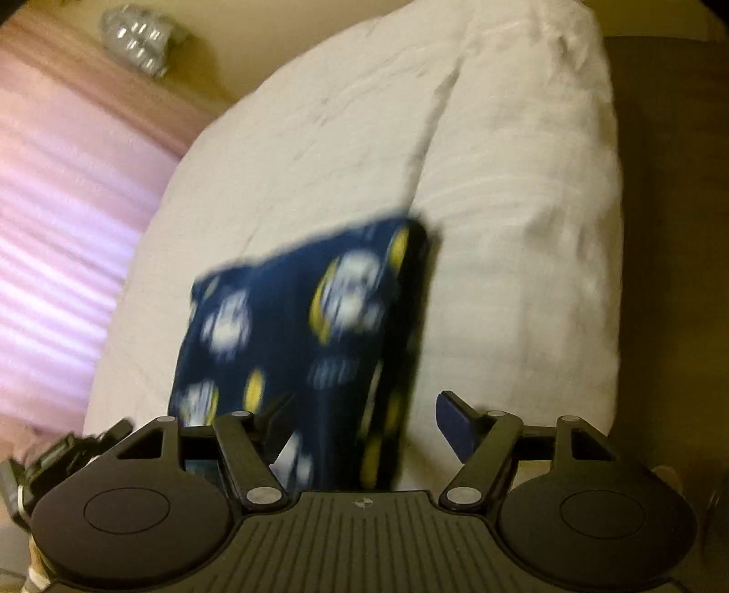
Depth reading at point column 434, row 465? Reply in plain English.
Close to 18.2 centimeters.
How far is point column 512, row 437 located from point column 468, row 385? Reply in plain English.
roughly 10.9 centimeters
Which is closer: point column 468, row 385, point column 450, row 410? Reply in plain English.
It looks like point column 450, row 410 is nearer.
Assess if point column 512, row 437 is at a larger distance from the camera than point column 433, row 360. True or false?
False
